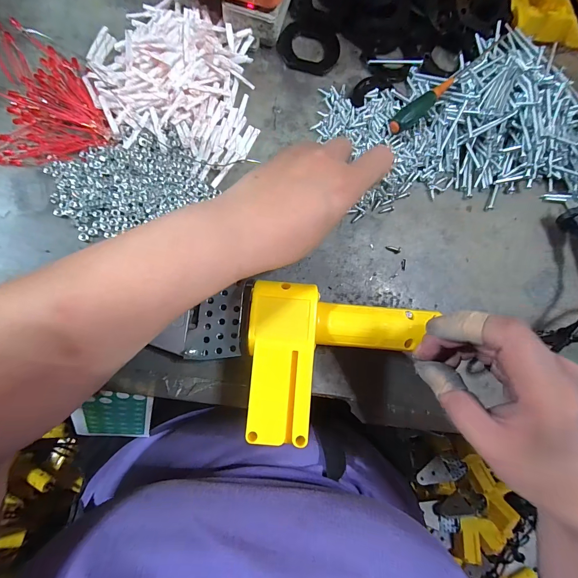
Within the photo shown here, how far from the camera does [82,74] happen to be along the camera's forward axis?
26.8 cm

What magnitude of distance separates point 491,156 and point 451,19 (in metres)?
0.144

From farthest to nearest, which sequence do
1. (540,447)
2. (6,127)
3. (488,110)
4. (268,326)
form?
(488,110), (6,127), (268,326), (540,447)

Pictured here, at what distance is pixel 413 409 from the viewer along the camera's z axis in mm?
270

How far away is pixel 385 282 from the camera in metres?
0.284

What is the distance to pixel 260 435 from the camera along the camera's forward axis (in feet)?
0.673

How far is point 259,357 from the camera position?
21.4 cm

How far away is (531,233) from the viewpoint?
310 millimetres

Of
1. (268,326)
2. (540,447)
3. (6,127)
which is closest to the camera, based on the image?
(540,447)

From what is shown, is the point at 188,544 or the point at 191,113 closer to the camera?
the point at 188,544

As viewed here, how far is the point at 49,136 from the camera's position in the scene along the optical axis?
0.847ft

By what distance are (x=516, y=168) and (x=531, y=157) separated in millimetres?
15

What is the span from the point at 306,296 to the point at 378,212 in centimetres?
12.8

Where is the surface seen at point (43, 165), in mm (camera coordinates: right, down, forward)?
(-207, -104, 258)

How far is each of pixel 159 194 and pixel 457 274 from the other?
0.284 meters

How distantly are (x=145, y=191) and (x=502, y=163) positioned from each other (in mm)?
342

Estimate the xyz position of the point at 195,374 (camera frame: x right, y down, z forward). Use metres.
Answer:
(-0.079, 0.072, 0.258)

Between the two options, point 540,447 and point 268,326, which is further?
point 268,326

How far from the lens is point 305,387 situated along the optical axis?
211 mm

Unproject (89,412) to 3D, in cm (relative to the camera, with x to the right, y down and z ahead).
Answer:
(-18.1, 11.2, 27.9)

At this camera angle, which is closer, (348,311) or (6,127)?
(348,311)

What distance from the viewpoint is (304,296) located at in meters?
0.220

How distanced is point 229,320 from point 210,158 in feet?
0.486
